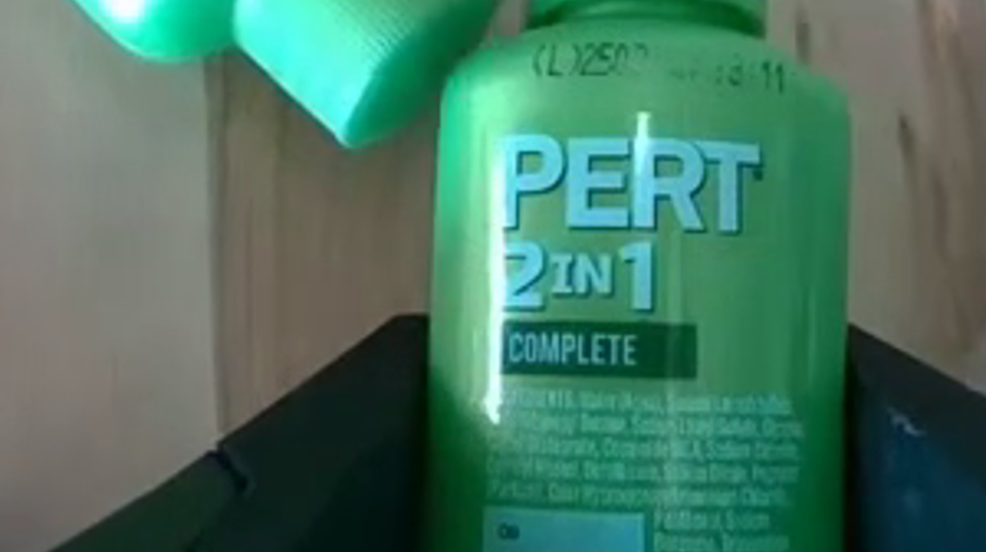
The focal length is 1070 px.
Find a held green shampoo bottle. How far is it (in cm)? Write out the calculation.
Position in the image: (639, 326)
Edges: (433, 311), (844, 315)
Size in the image = sqrt((844 - 433)**2 + (315 - 311)**2) = 411 px
True size ~ 3.4 cm
Distance from the camera = focal length * true size / size in the image = 1070 * 3.4 / 411 = 8.9 cm
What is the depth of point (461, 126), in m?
0.09
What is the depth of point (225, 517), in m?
0.07
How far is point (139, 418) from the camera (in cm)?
10.3
